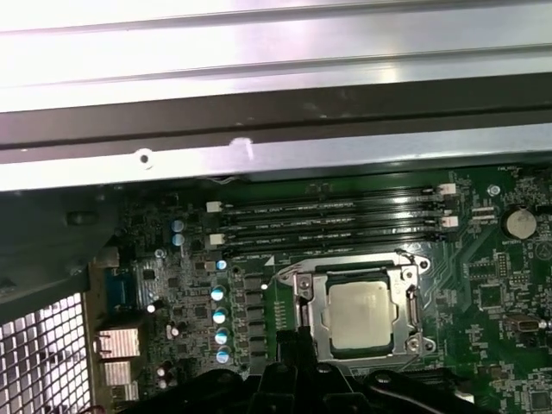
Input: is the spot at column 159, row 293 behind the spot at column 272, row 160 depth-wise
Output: Yes.
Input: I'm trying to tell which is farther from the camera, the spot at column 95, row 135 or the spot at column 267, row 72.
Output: the spot at column 267, row 72
